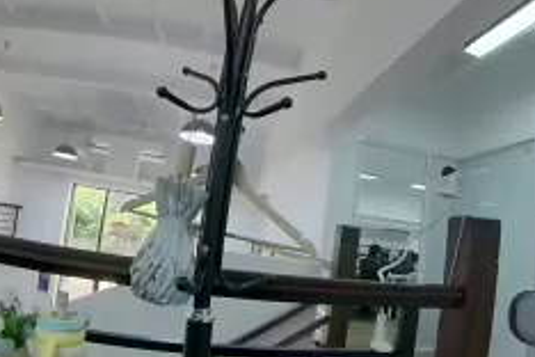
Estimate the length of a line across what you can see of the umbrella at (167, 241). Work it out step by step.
True span ≈ 21.4 cm
Endpoints: (153, 304), (182, 179)
Span in pixels = √((182 − 153)² + (304 − 179)²) = 128 px
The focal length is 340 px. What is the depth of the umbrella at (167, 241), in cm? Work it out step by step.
Distance from the camera = focal length × true span ÷ span in pixels = 340 × 21.4 ÷ 128 = 56.8 cm
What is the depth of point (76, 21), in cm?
362.6
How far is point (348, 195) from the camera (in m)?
3.68
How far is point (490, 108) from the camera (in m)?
3.65
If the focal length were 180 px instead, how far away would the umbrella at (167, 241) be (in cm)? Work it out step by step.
Distance from the camera = focal length × true span ÷ span in pixels = 180 × 21.4 ÷ 128 = 30.1 cm
